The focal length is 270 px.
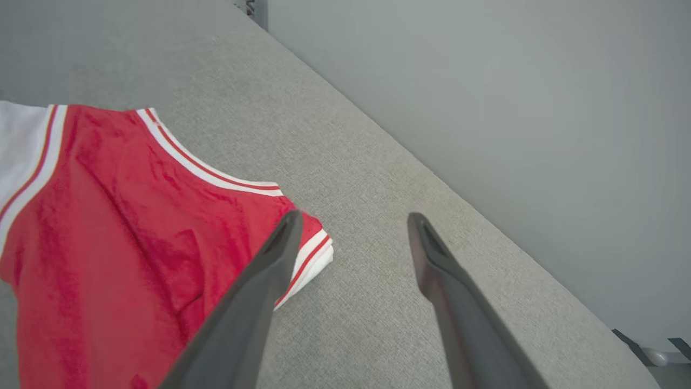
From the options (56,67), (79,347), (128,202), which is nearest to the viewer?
(79,347)

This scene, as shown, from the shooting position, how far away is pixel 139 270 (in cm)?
19.6

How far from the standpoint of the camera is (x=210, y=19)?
1.239 ft

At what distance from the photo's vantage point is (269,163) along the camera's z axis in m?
0.282

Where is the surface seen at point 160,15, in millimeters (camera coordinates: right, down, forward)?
(-253, -245, 353)

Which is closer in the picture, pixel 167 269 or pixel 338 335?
pixel 167 269

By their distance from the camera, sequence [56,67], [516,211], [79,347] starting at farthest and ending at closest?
[516,211] → [56,67] → [79,347]

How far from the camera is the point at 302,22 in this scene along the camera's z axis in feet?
2.048

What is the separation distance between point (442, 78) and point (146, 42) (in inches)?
17.58

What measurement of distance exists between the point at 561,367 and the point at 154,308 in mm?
388

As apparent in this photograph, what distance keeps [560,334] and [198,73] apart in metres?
0.522

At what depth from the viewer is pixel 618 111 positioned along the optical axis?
32.0 centimetres

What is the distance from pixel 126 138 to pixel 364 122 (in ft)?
0.881

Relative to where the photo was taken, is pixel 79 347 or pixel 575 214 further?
pixel 575 214

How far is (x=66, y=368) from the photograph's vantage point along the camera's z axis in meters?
0.163

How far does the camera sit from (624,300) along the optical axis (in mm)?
451

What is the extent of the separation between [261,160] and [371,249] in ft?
0.486

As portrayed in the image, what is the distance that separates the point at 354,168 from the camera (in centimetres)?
31.3

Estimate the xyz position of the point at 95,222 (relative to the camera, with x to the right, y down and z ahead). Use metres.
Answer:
(-0.198, 0.024, 0.205)

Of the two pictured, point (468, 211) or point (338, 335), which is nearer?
point (338, 335)

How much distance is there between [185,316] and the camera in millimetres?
190

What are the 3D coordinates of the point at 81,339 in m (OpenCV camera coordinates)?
(-0.178, 0.100, 0.169)

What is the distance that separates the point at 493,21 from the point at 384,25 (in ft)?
0.633
